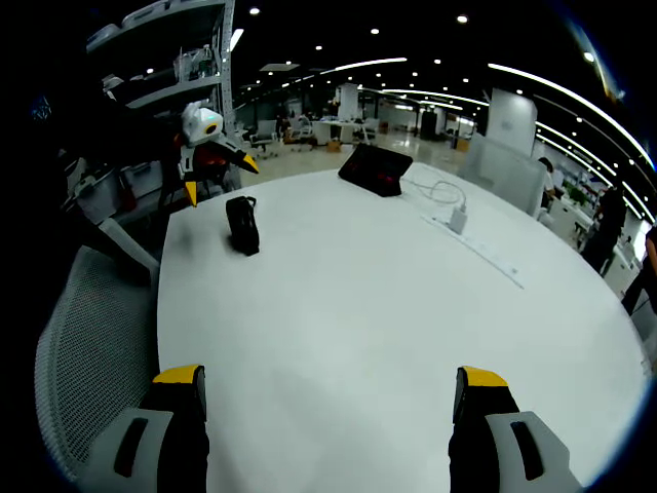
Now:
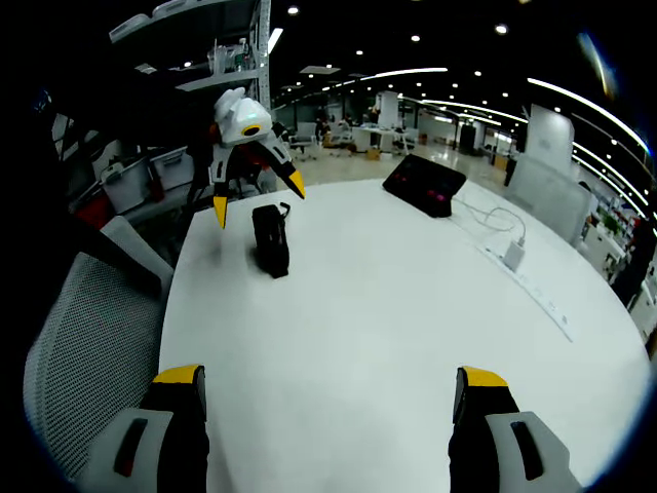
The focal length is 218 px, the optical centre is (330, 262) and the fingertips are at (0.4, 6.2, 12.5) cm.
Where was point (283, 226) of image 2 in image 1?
[252, 212]
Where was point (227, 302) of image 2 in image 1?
[210, 288]
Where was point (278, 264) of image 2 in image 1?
[250, 244]
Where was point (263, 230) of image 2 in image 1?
[235, 216]
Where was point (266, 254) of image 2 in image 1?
[239, 236]
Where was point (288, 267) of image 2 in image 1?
[259, 245]
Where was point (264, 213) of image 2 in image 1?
[235, 203]
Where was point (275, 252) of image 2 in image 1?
[247, 234]
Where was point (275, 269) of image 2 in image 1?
[248, 248]
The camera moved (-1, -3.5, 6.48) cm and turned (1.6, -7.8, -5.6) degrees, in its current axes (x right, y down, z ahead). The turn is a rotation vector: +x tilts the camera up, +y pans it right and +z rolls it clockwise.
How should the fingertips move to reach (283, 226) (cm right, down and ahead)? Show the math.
Match in image 1: (252, 212)
Lens distortion: too large to triangulate
Depth ≈ 32.7 cm
Right of the camera ≈ -7.2 cm
Down from the camera ≈ -5.5 cm
Offset = (right, down, depth) − fingertips = (-7.2, -5.5, 32.7) − (0.4, 6.2, 12.5) = (-7.6, -11.7, 20.2) cm
Between the fingers? no
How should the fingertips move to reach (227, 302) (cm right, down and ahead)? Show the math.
Match in image 1: (210, 288)
Lens distortion: too large to triangulate
Depth ≈ 27.9 cm
Right of the camera ≈ -14.5 cm
Down from the camera ≈ 5.6 cm
Offset = (right, down, depth) − fingertips = (-14.5, 5.6, 27.9) − (0.4, 6.2, 12.5) = (-14.9, -0.6, 15.4) cm
Between the fingers? no
